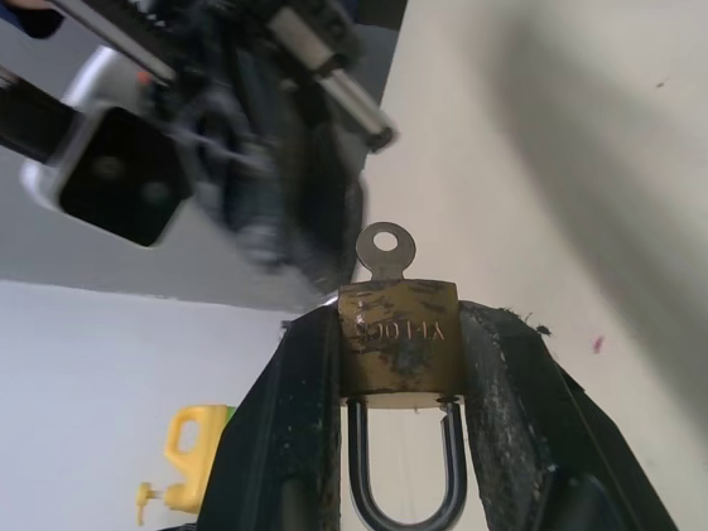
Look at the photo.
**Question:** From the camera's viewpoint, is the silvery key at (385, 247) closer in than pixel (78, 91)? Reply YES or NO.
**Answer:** YES.

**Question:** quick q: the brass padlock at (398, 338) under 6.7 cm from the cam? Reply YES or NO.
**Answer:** NO.

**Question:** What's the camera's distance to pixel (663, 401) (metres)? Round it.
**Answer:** 0.14 m.

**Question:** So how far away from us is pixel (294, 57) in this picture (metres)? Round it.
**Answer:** 0.12 m.

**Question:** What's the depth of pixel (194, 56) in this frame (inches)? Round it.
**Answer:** 5 in.

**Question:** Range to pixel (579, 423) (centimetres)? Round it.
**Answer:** 6 cm.

